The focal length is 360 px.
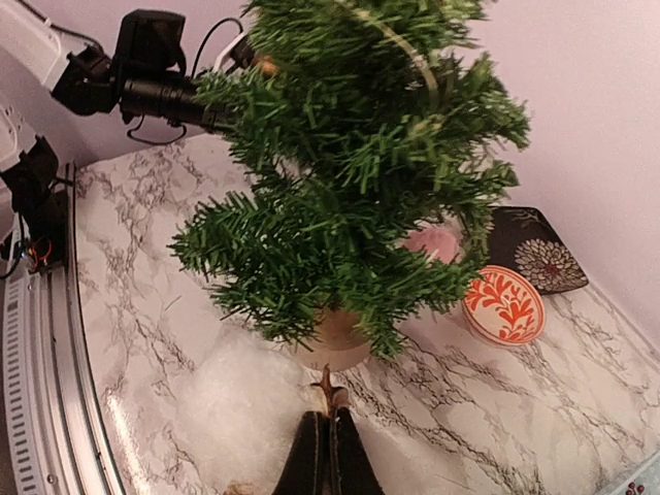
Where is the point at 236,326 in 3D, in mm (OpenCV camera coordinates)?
(-97, 93, 393)

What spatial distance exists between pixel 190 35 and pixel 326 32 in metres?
0.619

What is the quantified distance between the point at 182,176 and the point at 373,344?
500 mm

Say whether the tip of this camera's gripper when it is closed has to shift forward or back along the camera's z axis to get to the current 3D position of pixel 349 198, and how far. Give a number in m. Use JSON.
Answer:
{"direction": "forward", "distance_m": 0.097}

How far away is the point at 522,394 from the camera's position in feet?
1.145

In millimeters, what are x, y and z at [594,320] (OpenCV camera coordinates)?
(427, 117, 433)

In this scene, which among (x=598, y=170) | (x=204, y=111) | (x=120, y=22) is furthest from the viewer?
(x=120, y=22)

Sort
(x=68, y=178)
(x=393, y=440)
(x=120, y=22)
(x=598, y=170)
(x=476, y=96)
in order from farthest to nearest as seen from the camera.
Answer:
1. (x=68, y=178)
2. (x=120, y=22)
3. (x=598, y=170)
4. (x=393, y=440)
5. (x=476, y=96)

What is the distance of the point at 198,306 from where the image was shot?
1.333ft

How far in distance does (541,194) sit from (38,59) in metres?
0.790

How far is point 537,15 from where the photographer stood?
0.439 meters

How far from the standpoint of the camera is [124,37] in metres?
0.301

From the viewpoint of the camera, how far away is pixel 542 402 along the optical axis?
1.114ft

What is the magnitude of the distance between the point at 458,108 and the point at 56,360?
1.519ft

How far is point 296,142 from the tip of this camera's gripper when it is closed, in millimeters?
146

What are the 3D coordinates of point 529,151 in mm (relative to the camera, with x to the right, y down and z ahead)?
(381, -172, 559)

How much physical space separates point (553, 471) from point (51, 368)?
582mm

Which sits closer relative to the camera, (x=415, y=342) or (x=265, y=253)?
(x=265, y=253)

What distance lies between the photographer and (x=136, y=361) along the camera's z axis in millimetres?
343

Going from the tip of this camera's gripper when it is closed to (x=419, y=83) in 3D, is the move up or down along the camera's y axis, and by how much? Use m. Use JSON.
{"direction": "up", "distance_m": 0.128}

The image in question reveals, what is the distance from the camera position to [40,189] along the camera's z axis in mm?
389

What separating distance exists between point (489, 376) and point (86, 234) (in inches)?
23.60

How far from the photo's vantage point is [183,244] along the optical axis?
229 mm

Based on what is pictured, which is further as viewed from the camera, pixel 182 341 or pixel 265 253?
pixel 182 341

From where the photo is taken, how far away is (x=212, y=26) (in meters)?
0.605

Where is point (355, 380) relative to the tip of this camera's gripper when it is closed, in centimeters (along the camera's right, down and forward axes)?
(3.5, 9.1, 26.4)

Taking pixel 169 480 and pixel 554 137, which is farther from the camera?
pixel 554 137
